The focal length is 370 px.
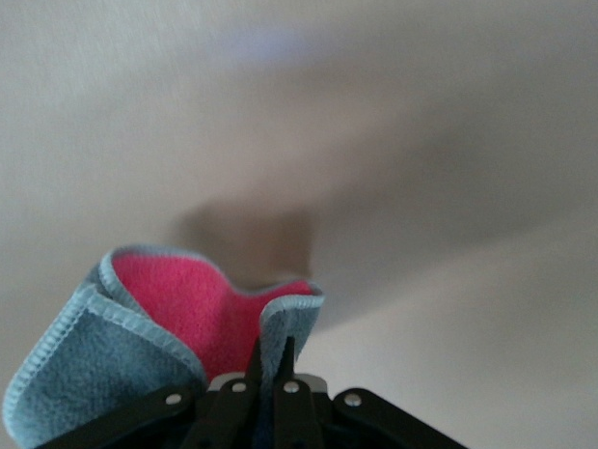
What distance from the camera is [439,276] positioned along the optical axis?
243 mm

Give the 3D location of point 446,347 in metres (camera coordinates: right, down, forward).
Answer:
(0.107, 0.089, 0.269)

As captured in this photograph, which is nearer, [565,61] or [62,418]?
[62,418]

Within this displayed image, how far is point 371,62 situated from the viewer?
7.28 inches

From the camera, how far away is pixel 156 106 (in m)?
0.188

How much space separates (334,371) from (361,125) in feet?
0.579

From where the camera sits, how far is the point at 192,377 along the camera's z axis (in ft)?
0.434

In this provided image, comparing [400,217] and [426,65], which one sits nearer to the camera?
[426,65]

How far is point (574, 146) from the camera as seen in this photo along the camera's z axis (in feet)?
0.688

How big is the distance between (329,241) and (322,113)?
0.249 ft

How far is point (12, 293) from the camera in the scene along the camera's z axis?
0.225 meters

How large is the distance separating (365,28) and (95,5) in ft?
0.409

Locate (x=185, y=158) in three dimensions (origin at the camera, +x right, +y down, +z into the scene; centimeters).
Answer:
(-6.1, -3.5, 20.0)

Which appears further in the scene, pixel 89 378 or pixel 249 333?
pixel 249 333

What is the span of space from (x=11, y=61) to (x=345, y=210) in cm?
18.2

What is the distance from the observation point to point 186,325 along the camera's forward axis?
15.6cm

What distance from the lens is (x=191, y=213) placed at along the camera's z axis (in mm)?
213

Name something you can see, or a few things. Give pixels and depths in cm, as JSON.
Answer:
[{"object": "cloth", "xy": [153, 328], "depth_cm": 12.8}]
